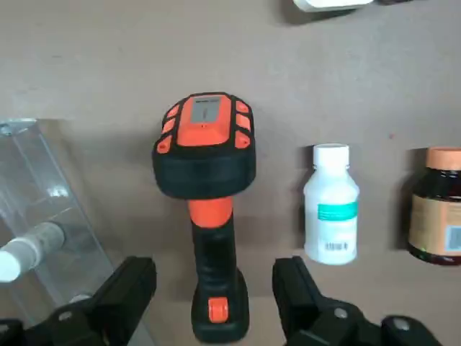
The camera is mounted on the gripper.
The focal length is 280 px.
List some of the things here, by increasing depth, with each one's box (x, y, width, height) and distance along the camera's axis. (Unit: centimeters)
- orange black handheld scanner: [152, 92, 104, 251]; 16.3 cm
- white object: [0, 222, 65, 61]; 22.4 cm
- white object: [303, 143, 56, 122]; 22.5 cm
- brown glass bottle: [408, 147, 53, 118]; 23.4 cm
- clear plastic container: [0, 119, 153, 227]; 26.3 cm
- white object: [69, 293, 22, 10]; 28.3 cm

